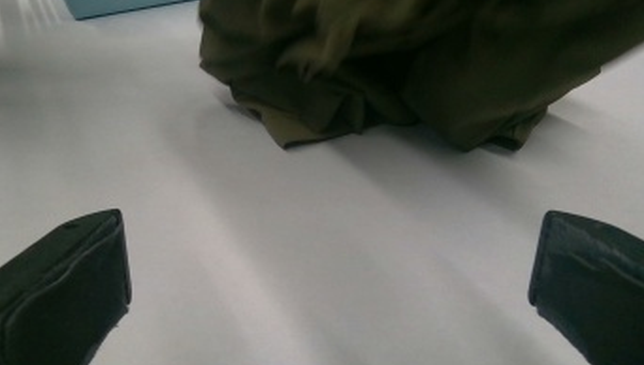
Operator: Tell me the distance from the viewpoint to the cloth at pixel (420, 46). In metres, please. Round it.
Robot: 0.21
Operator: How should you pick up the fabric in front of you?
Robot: Pinch a fold and lift gently
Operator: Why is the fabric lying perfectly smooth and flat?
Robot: It isn't; it's bunched up and crumpled
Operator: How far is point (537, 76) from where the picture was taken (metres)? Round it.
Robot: 0.18
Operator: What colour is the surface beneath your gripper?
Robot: White or light grey
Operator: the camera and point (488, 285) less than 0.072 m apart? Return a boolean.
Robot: false
